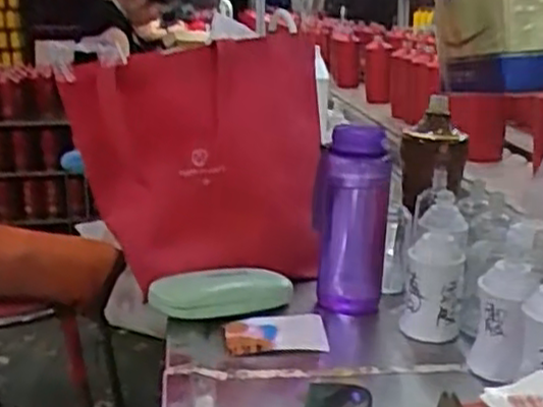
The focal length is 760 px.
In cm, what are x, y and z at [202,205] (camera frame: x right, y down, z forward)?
(-7.3, 0.2, 81.0)

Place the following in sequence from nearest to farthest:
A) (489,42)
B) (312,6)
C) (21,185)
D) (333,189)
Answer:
(489,42), (333,189), (312,6), (21,185)

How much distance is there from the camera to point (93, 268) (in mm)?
1477

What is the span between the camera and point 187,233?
0.806 metres

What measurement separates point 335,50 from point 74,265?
1.111 m

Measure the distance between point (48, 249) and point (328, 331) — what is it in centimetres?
91.6

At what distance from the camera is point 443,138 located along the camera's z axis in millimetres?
930

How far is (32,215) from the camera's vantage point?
265.6cm

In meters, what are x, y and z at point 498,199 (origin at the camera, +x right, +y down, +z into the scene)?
(0.250, -0.004, 0.832)

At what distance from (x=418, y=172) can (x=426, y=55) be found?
0.586 meters

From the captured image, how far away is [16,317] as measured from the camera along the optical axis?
144.7cm

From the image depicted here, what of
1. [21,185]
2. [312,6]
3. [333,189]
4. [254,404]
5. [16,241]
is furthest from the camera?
[21,185]

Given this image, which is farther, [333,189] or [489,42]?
[333,189]

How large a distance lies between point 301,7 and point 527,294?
138.9 centimetres

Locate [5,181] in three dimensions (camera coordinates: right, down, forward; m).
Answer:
(-0.913, -0.075, 2.659)

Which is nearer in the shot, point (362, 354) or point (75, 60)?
point (362, 354)

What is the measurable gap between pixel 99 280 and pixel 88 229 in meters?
0.563

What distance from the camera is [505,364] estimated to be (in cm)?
65.2

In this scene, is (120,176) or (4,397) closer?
(120,176)

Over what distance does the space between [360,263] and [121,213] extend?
0.268m

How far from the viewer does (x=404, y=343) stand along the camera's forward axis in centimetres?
74.7

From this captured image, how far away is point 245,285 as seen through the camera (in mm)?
779

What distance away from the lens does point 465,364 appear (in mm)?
686
